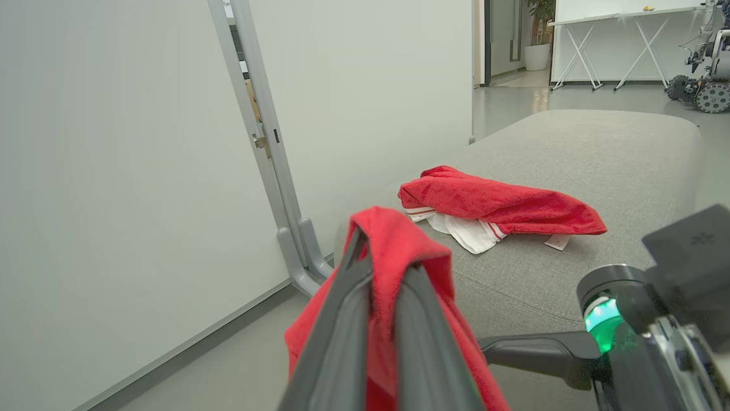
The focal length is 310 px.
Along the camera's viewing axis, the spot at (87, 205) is 58 cm out.
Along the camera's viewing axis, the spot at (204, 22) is 65 cm out.
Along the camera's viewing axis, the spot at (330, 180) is 95 cm out.
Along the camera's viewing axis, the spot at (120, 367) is 67 cm out.
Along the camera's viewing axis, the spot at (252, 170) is 78 cm out.
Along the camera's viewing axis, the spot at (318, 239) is 97 cm out.
